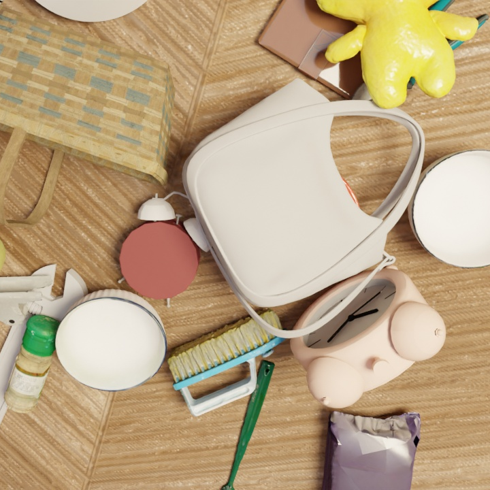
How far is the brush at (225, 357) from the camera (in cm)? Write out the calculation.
Edges: (174, 388), (283, 339)
Real size parallel to the image plane ~ 13.1 cm
Size in the image = sqrt((283 - 174)**2 + (388 - 339)**2) = 120 px
Focal length ~ 620 px
Distance = focal length * real size / size in the image = 620 * 13.1 / 120 = 67.7 cm
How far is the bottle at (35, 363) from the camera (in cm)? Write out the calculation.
Edges: (47, 316), (18, 412)
Real size parallel to the image plane ~ 11.4 cm
Size in the image = sqrt((47 - 18)**2 + (412 - 316)**2) = 100 px
Distance = focal length * real size / size in the image = 620 * 11.4 / 100 = 70.7 cm
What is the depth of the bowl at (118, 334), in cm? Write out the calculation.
Edges: (55, 340), (166, 340)
Real size parallel to the image plane ~ 12.2 cm
Size in the image = 166 - 55 = 111 px
Distance = focal length * real size / size in the image = 620 * 12.2 / 111 = 68.1 cm
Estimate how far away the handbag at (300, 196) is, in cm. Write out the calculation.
Edges: (220, 271), (421, 127)
Real size parallel to the image plane ~ 23.5 cm
Size in the image = sqrt((421 - 220)**2 + (271 - 127)**2) = 247 px
Distance = focal length * real size / size in the image = 620 * 23.5 / 247 = 59.0 cm
